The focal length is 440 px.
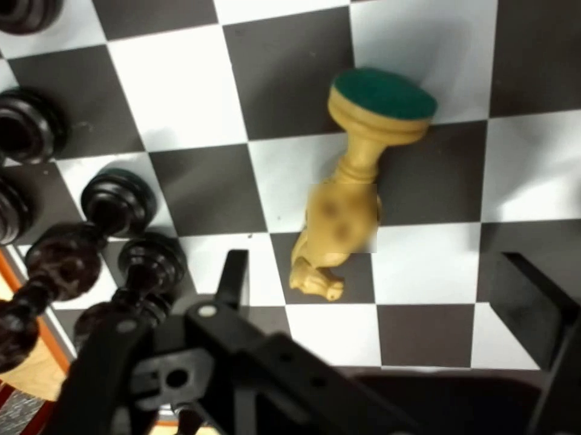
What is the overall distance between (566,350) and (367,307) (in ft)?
0.330

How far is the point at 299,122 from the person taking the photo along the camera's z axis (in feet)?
0.486

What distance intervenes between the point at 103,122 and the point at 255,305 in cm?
9.8

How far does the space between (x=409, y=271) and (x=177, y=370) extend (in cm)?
10.0

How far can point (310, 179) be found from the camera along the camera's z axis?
15.9 centimetres

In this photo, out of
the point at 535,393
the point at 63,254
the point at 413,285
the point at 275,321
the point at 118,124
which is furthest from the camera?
the point at 275,321

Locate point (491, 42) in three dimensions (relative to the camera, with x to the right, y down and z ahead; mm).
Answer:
(57, -50, 127)

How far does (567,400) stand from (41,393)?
3.233 feet

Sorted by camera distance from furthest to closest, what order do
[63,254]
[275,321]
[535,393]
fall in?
[275,321], [63,254], [535,393]

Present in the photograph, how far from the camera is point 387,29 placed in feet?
0.423

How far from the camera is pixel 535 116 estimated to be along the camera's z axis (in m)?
0.136

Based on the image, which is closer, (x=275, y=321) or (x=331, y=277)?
(x=331, y=277)

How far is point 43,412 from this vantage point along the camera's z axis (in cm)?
106.5

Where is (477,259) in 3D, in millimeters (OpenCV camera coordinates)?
(71, 16, 167)

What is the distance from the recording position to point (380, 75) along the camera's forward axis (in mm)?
130

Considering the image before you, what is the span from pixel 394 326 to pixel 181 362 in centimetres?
11.0

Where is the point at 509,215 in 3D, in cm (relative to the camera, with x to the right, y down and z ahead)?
(7.7, -0.1, 15.6)

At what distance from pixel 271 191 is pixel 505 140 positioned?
0.263ft

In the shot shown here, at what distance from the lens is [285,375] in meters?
0.084

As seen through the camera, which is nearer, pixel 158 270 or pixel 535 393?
pixel 535 393

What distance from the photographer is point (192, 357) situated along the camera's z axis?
111 mm

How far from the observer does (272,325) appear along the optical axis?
20.3cm

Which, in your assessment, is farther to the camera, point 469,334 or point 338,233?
point 469,334
